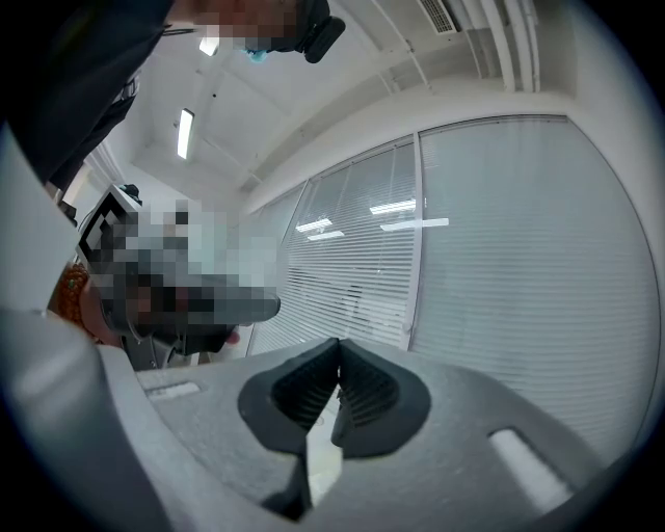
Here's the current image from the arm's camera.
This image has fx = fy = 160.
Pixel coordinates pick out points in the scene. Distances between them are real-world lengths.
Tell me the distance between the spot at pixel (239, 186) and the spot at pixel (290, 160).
It's about 1.98 m.
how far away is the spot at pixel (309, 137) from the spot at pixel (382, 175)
Best guess: 1.95 m.
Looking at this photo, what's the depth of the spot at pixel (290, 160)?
Around 2.33 m.
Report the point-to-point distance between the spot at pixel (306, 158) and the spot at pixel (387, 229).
Approximately 1.79 m.
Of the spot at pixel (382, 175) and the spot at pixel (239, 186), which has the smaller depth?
the spot at pixel (382, 175)
